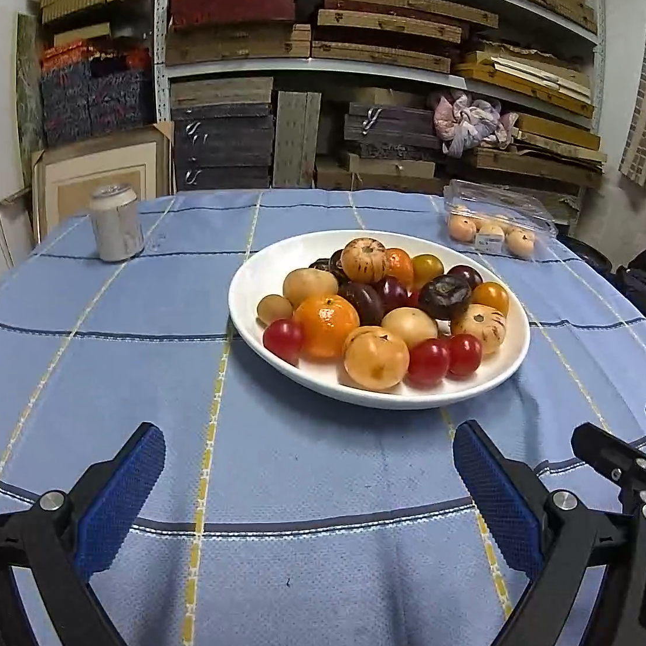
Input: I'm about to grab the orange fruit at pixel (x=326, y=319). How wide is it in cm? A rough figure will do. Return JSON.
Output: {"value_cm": 4}
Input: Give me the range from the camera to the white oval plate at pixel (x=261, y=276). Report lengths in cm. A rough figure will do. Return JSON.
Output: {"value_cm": 33}
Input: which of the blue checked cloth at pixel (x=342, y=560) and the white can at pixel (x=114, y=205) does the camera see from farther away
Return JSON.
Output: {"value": "white can"}
